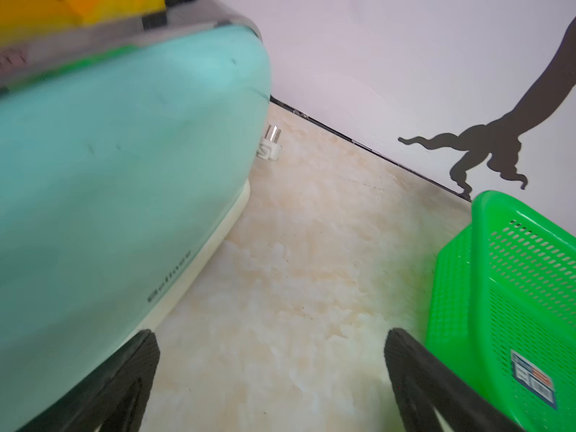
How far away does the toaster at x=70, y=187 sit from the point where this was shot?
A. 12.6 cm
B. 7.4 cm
B. 7.4 cm
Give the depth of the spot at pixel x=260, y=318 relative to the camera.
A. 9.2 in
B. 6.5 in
A. 9.2 in
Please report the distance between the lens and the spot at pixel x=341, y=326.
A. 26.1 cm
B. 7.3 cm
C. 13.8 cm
A. 26.1 cm
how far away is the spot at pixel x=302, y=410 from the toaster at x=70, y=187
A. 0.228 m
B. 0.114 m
A. 0.228 m
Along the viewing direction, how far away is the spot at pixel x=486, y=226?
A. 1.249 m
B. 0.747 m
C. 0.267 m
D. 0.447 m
C. 0.267 m
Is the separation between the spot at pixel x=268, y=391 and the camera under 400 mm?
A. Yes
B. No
A. Yes
